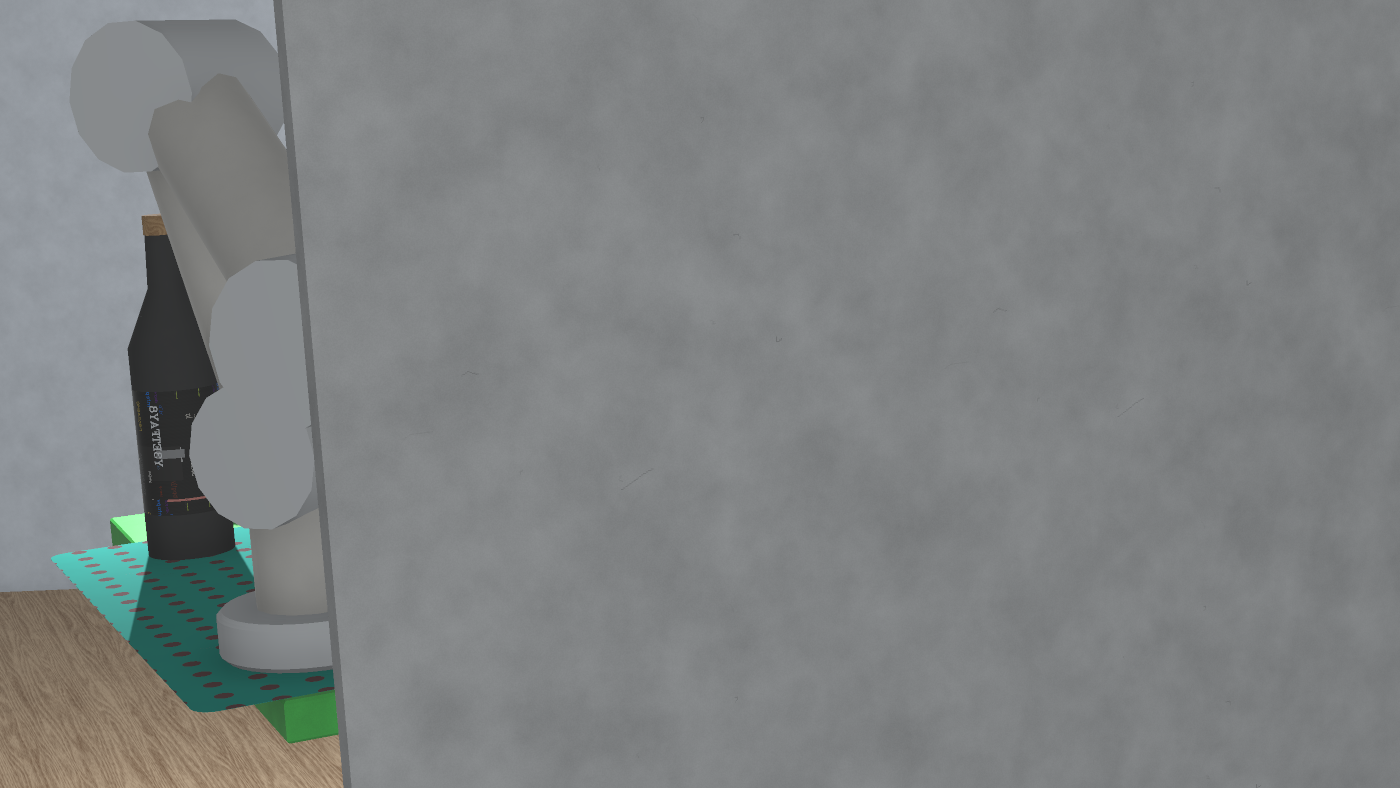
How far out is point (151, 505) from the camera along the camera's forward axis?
1.86m

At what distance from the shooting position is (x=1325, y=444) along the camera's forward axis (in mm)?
1485

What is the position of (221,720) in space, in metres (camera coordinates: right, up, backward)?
(-0.823, -0.562, -3.638)

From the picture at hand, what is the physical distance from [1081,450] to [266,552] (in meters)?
0.57

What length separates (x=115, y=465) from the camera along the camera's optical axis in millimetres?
4625

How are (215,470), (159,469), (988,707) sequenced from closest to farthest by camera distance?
(988,707) < (215,470) < (159,469)

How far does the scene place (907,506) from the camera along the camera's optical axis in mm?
1350

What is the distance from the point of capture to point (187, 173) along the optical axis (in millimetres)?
1411

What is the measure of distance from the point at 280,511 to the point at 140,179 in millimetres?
3230

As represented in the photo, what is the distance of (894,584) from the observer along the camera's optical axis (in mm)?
1352

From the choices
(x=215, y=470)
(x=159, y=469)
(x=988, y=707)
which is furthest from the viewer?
(x=159, y=469)

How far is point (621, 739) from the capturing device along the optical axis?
4.217 ft

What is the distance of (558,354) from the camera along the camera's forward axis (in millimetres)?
1239

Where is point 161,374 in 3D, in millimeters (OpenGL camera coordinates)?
(-467, 17, -1834)

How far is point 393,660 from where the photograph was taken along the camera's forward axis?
1.22m

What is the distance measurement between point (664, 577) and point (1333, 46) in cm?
59.6

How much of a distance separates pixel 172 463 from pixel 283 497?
1.373 feet

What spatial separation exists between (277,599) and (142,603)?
0.26m

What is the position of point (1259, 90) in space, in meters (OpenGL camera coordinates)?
(0.377, 0.205, -1.425)

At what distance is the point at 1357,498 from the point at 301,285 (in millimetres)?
772

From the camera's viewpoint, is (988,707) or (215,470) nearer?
(988,707)

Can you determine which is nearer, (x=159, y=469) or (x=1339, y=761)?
(x=1339, y=761)
